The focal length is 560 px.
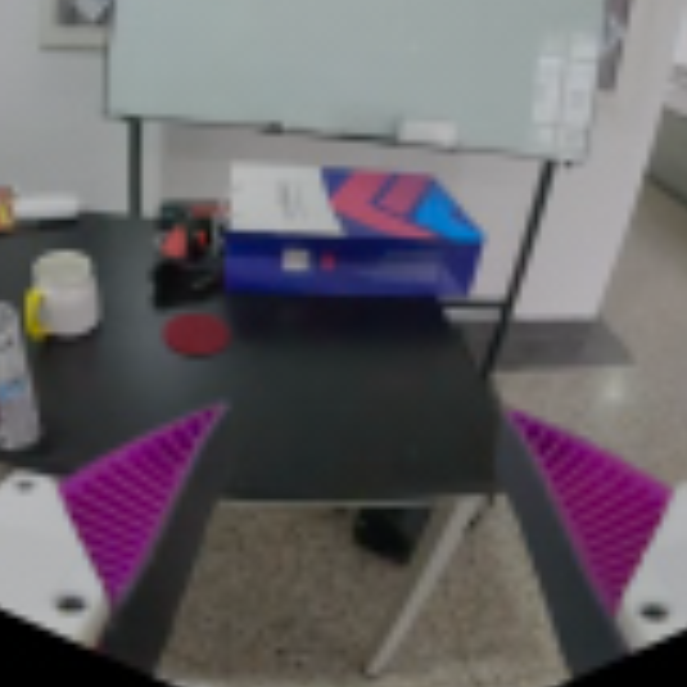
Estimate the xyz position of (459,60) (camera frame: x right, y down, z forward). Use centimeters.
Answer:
(27.0, -64.5, 116.3)

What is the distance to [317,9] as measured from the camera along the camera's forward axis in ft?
3.51

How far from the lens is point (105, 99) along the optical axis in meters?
1.11

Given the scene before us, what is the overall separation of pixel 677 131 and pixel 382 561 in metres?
4.76

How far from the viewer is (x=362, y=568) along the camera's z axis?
1.37 metres

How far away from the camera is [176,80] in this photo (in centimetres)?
111.4

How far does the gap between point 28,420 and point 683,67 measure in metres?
5.16

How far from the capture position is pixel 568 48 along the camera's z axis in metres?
1.17

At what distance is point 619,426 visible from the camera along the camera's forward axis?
185.6 centimetres

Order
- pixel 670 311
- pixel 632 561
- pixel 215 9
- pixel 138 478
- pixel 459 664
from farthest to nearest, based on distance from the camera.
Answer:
pixel 670 311 > pixel 459 664 > pixel 215 9 > pixel 138 478 > pixel 632 561

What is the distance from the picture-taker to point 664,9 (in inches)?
58.05

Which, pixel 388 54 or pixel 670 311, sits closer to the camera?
pixel 388 54

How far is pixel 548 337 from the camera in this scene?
230.5cm

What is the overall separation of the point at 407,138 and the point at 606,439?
1.27 m

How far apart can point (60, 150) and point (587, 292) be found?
2.08m

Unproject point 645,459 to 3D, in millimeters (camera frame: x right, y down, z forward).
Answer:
(1022, 460, 1730)

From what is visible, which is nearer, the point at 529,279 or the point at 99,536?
the point at 99,536

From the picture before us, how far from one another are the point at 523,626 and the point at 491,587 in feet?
0.47

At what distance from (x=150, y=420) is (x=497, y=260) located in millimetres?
1630

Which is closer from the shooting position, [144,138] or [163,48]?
[163,48]

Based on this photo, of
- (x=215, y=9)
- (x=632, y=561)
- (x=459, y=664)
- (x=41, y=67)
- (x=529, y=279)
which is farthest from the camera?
(x=529, y=279)

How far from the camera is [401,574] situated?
1367 mm

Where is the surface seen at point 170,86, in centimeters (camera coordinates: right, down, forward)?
(-39.8, -55.5, 112.0)
